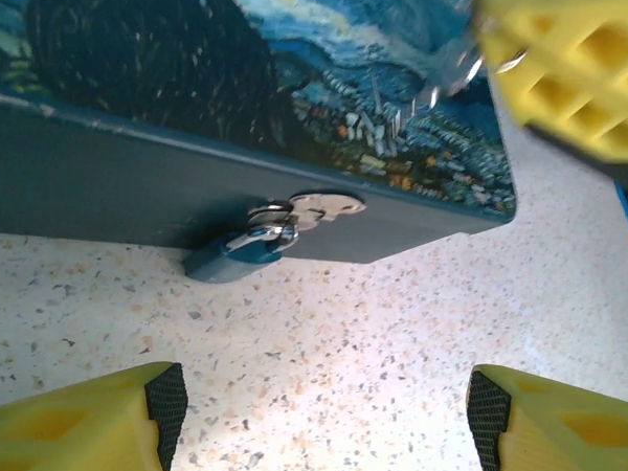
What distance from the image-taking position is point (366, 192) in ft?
0.338

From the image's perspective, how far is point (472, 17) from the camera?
0.097 m

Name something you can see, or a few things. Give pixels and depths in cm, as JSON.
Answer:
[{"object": "metal hasp", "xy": [316, 204], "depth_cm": 10.6}, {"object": "padlock", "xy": [237, 254], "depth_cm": 12.5}]

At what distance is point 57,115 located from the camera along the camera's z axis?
0.064 m

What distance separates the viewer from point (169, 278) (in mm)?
141

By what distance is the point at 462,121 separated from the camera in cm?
14.2

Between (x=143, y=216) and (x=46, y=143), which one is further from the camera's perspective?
(x=143, y=216)

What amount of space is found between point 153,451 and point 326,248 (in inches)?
3.91

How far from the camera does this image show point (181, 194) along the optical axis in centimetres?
9.8

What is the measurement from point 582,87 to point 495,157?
0.054 meters

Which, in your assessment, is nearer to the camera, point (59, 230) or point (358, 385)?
point (59, 230)

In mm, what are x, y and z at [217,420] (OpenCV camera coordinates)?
(-33, 62, 137)

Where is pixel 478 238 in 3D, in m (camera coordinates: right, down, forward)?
(0.111, 0.002, 0.273)

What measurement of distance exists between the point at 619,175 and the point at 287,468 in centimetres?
14.4

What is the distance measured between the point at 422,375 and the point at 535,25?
0.163 meters

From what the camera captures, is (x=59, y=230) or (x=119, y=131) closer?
(x=119, y=131)

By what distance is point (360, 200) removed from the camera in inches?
4.25

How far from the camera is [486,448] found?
8.4 cm
